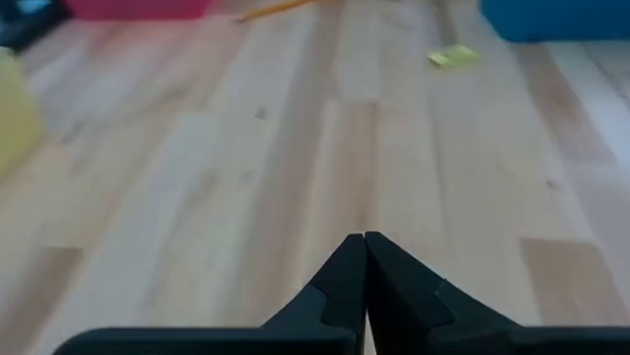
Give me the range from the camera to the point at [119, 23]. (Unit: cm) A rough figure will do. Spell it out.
Fifty centimetres
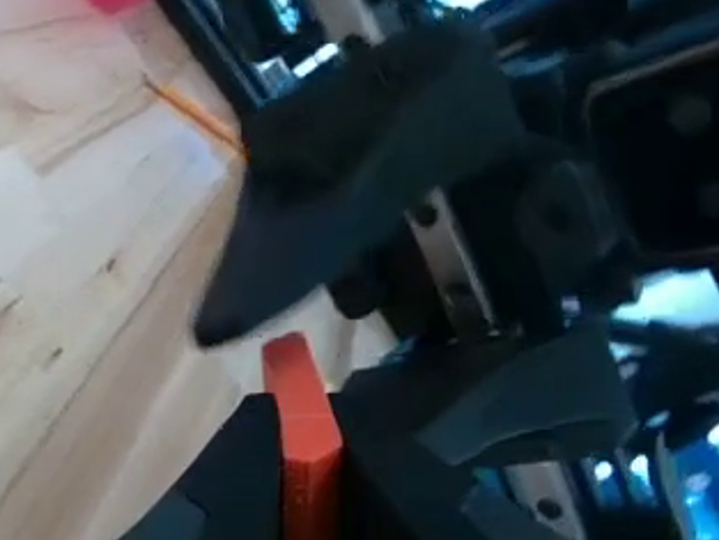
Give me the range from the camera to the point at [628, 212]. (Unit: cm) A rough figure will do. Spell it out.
Eighteen centimetres
